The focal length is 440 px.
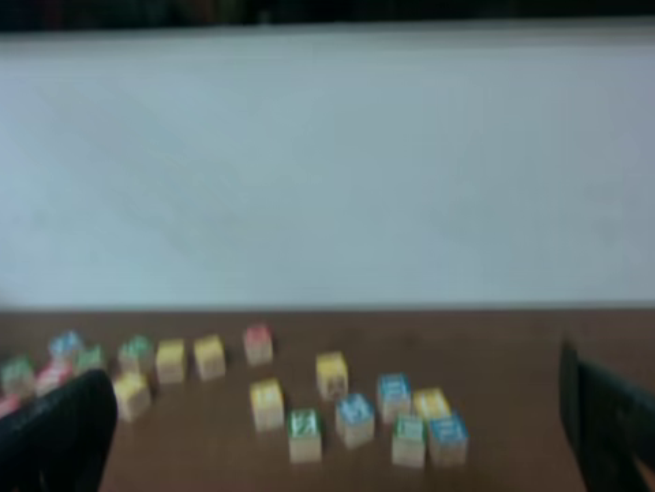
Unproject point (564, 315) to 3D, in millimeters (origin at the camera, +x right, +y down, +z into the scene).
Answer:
(343, 100, 636)

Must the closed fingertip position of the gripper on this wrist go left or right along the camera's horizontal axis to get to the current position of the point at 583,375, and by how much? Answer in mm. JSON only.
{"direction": "right", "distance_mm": 49}

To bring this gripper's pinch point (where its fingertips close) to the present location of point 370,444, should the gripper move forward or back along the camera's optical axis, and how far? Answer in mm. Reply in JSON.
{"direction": "forward", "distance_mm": 346}

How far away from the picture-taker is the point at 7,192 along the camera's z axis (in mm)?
601

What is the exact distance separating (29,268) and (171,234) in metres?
0.227

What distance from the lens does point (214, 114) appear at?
0.554 meters

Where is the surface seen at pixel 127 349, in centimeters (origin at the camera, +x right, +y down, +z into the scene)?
(-24.4, 12.6, 54.0)

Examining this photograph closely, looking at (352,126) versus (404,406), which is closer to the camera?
(404,406)

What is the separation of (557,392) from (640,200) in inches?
11.64

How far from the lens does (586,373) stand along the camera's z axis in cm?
8.4

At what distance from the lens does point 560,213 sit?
60.0 cm

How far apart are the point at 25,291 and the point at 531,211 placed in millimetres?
747

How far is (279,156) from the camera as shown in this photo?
0.575m

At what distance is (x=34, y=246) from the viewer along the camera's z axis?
0.635 meters

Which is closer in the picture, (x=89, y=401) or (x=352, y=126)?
(x=89, y=401)

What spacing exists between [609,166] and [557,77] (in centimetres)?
14.1

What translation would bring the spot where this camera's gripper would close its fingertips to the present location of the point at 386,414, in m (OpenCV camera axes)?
(0.062, 0.141, 0.366)

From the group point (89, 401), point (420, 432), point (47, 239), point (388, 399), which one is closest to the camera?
point (89, 401)

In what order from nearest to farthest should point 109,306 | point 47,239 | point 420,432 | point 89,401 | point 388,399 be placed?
point 89,401 → point 420,432 → point 388,399 → point 47,239 → point 109,306

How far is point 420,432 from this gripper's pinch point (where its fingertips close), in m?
0.360

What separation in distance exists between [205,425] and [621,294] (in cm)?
60.7

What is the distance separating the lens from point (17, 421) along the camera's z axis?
70 mm

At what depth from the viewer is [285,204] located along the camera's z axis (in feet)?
1.973

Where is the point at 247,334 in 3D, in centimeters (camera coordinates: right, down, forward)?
(-10.1, 11.1, 56.2)

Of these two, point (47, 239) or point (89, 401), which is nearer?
point (89, 401)

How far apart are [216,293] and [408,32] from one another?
0.439 m

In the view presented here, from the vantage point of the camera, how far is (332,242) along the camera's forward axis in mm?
625
